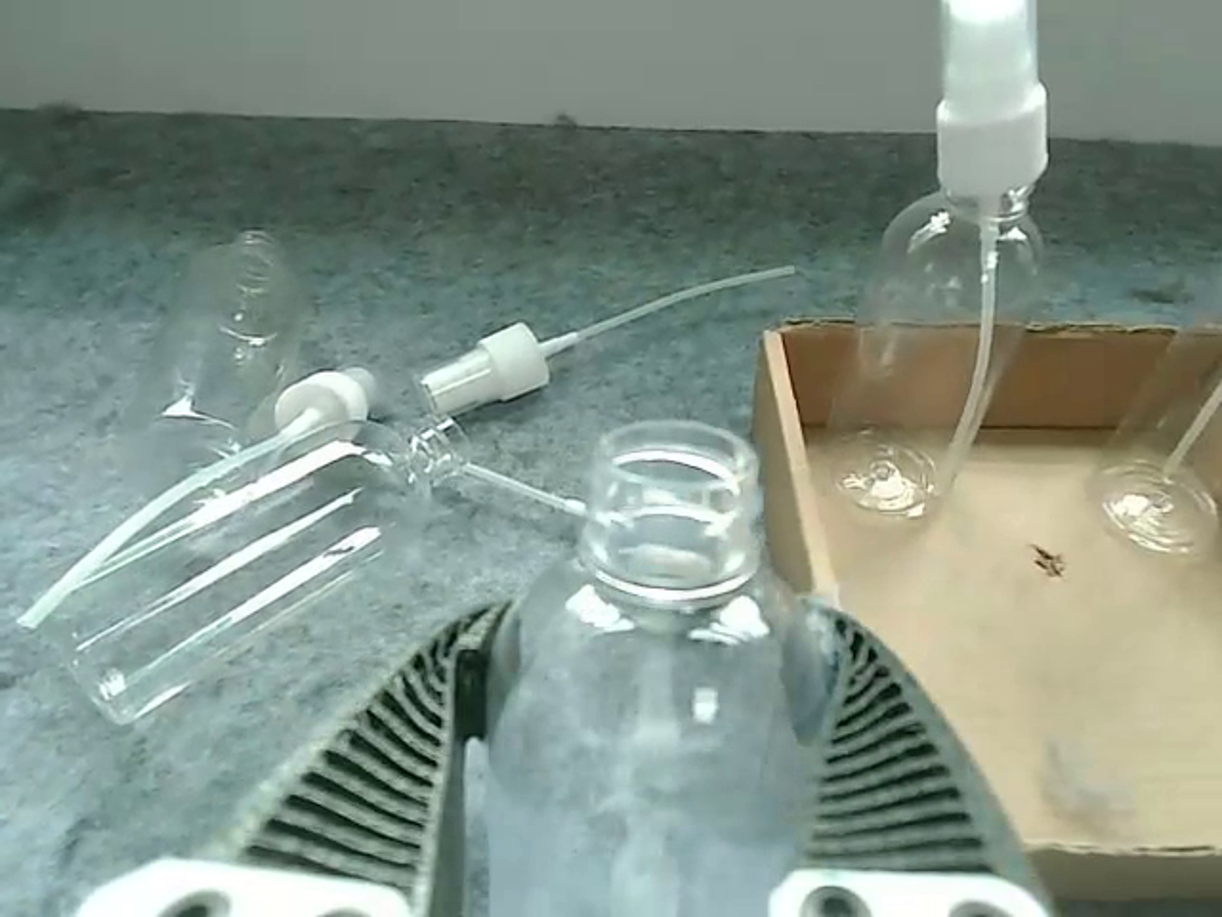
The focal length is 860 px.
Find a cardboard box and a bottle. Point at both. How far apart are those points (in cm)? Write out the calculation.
Cardboard box: pixel (1075, 679), depth ≈ 23.5 cm
Bottle: pixel (961, 253), depth ≈ 21.1 cm
Difference across the image ≈ 11.7 cm
Depth difference = 23.5 - 21.1 = 2.4 cm
Straight-line distance = √(difference across the image² + depth difference²) = √(11.7² + 2.4²) = 11.9 cm
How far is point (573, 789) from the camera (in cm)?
10.6
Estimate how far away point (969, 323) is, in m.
0.219
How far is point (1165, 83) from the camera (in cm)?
43.2
